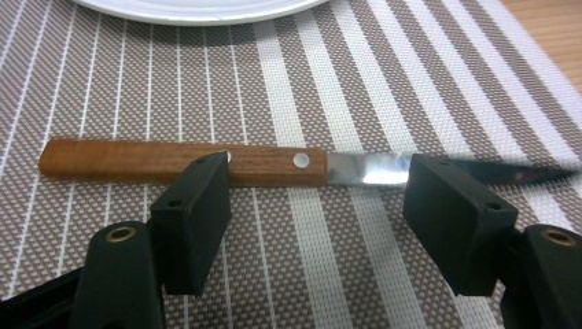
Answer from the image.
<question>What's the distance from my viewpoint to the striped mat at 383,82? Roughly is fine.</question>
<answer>14 centimetres</answer>
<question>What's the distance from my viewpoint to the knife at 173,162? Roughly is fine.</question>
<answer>9 centimetres</answer>
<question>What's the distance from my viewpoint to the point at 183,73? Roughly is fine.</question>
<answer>14 centimetres</answer>
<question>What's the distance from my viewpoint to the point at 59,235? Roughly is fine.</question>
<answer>10 centimetres</answer>
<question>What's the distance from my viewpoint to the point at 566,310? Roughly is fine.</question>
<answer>4 centimetres</answer>
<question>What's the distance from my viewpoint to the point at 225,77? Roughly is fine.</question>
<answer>14 centimetres</answer>
